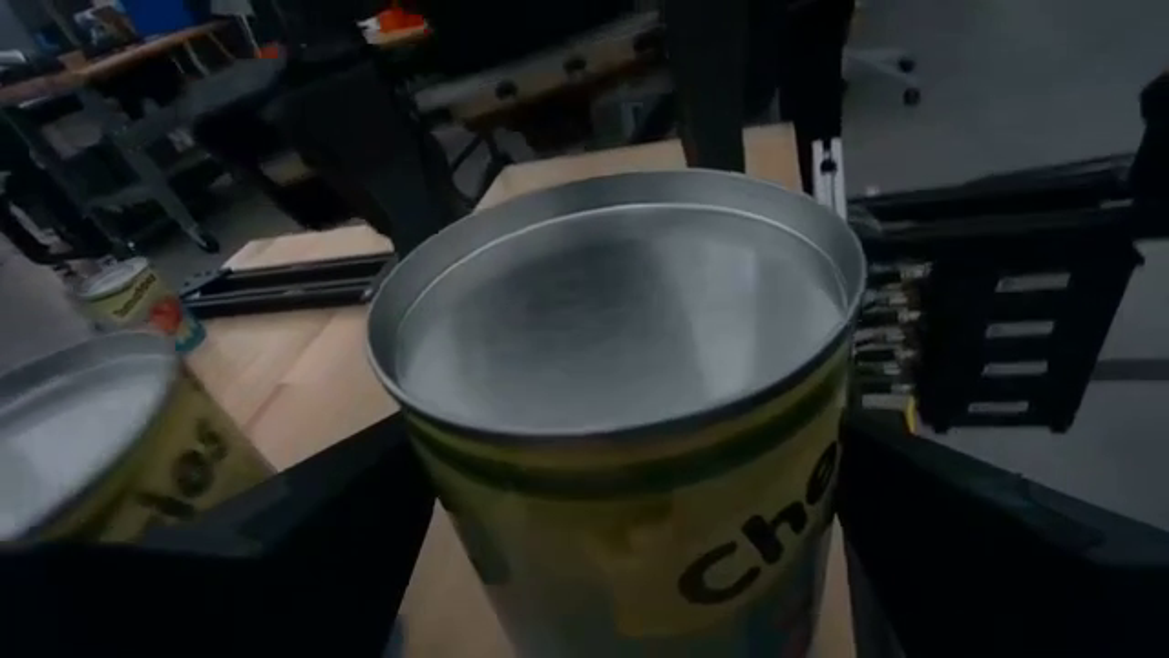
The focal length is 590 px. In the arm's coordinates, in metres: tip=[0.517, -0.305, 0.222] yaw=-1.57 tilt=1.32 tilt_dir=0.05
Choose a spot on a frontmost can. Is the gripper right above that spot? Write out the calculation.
Frontmost can: at (621, 368)
Going straight down, the gripper lands at: (643, 438)
Gap right in the image ≈ 0.000 m
Gap up in the image ≈ -0.007 m, after correcting for the viewing angle (in raw pixels, the point is above the landing spot)
Image right, in the arm's axes = (cos(yaw), sin(yaw)) = (cos(-1.57), sin(-1.57)) = (0.001, -1.000)
Image up, in the arm's axes = (-sin(yaw), cos(yaw)) = (1.000, 0.001)
Move = gap right · image right + gap up · image up = 0.000 · (0.001, -1.000) + (-0.007) · (1.000, 0.001) = (-0.007, 0.000) m
Goal = tip + move = (0.517, -0.305) + (-0.007, 0.000) = (0.510, -0.305) m
Length of the move = √((-0.007)² + 0.000²) = 0.007 m
Lined up (within 0.02 m)? 0.007 < 0.02, so yes
